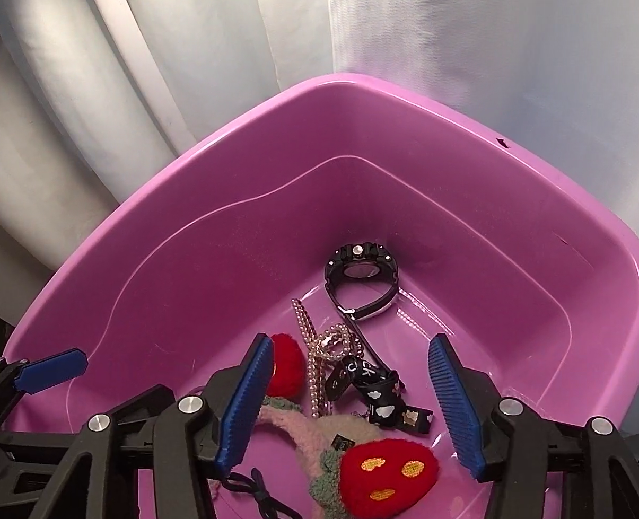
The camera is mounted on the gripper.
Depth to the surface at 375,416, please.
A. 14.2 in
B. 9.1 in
B.
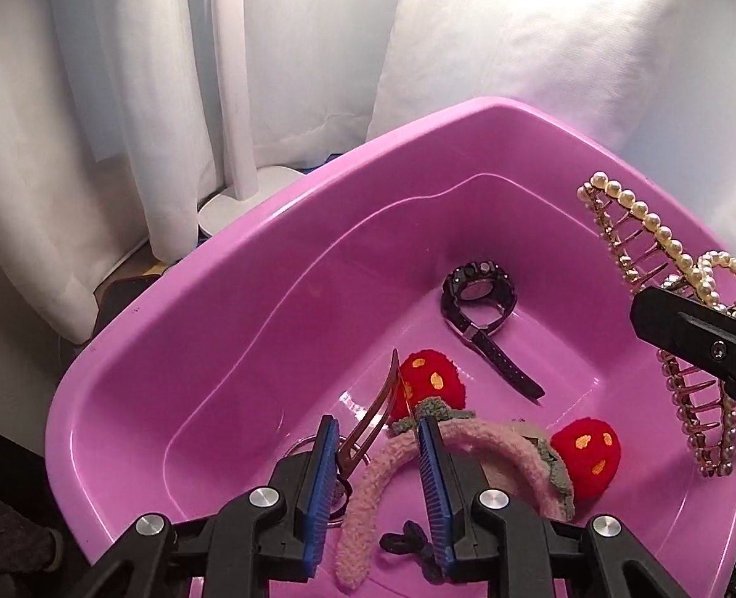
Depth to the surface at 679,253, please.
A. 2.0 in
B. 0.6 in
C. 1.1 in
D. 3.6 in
D.
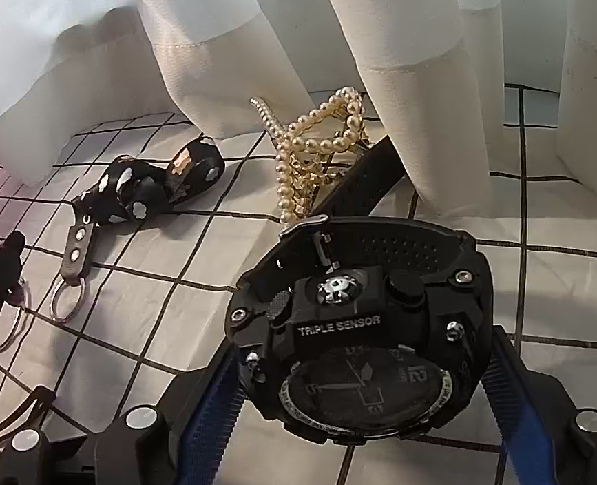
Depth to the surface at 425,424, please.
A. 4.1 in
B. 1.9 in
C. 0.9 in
A.
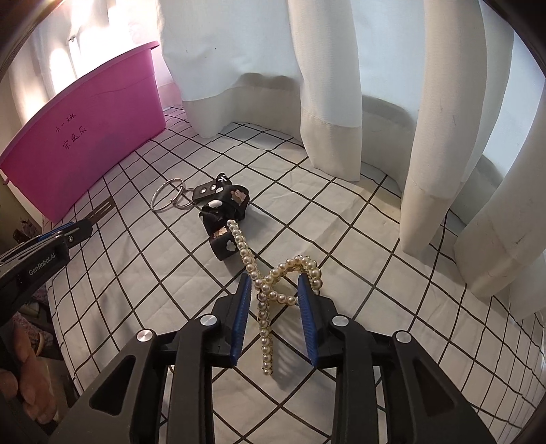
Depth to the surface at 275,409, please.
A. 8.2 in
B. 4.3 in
B.
